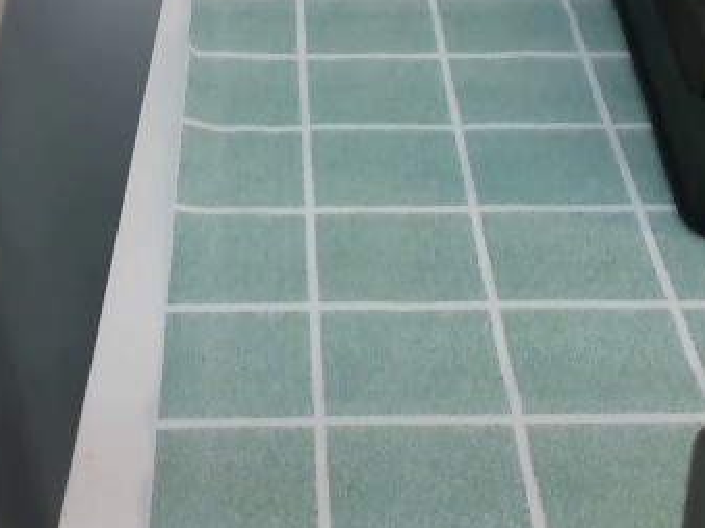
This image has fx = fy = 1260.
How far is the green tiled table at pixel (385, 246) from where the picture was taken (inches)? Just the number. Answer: 15.0
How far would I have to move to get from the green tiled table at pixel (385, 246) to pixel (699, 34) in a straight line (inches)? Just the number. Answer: 5.0
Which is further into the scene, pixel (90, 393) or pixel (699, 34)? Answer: pixel (699, 34)
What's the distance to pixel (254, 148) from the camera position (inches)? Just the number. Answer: 16.3
